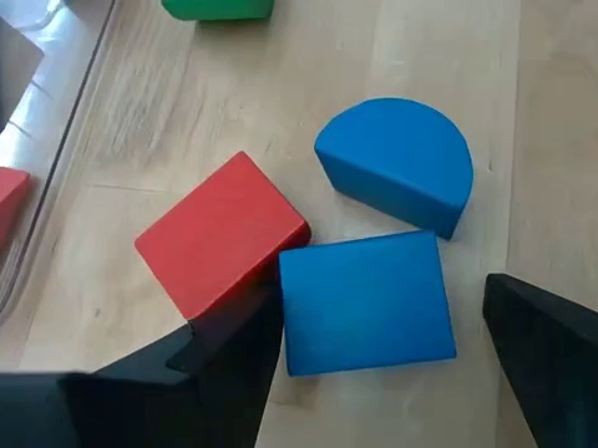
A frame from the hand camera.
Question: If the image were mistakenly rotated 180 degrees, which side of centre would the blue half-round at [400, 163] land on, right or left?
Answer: left

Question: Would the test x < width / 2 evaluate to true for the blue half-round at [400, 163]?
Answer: no

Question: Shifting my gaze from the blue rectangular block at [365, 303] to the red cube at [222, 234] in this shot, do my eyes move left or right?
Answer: left

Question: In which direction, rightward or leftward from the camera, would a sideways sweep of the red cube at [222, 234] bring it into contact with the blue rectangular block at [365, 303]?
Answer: rightward

